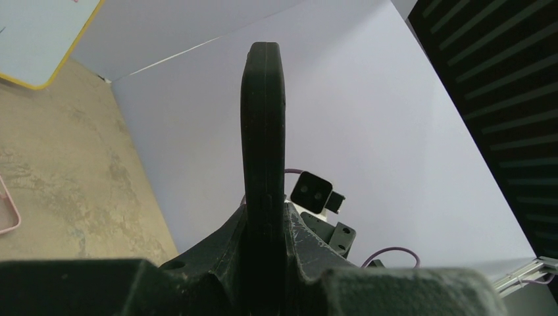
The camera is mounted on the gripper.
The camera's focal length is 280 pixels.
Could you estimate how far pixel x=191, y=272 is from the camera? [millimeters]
64 mm
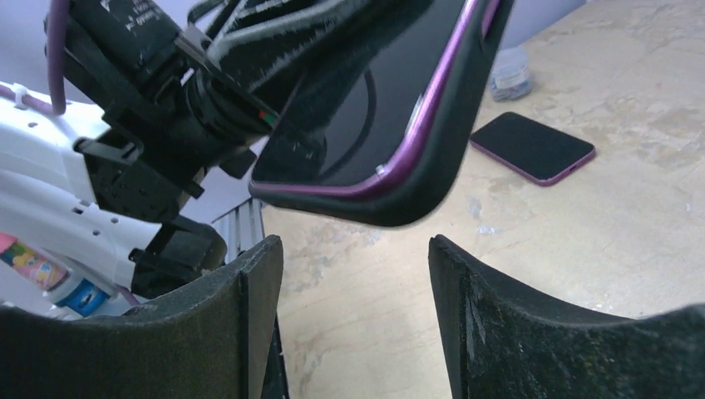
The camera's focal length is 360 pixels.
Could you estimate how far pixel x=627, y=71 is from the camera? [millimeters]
445 mm
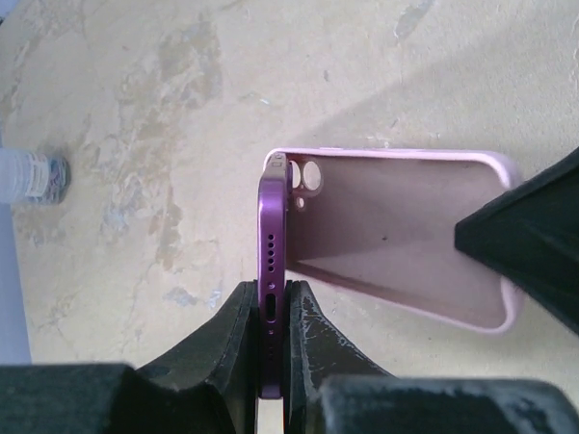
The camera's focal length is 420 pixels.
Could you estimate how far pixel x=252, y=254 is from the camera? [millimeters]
314 mm
